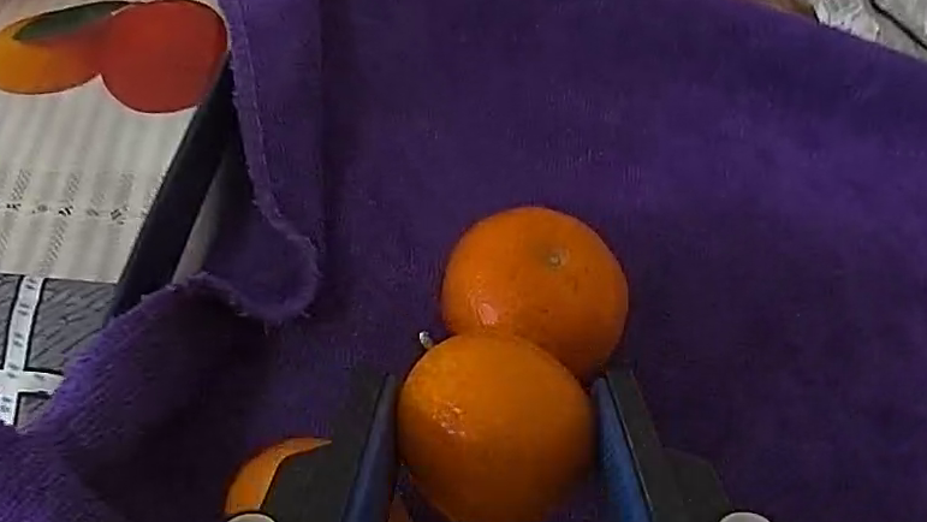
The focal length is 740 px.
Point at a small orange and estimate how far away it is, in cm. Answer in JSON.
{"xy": [494, 434], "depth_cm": 10.2}
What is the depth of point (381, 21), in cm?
20.7
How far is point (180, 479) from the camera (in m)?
0.122
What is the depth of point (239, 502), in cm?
11.1
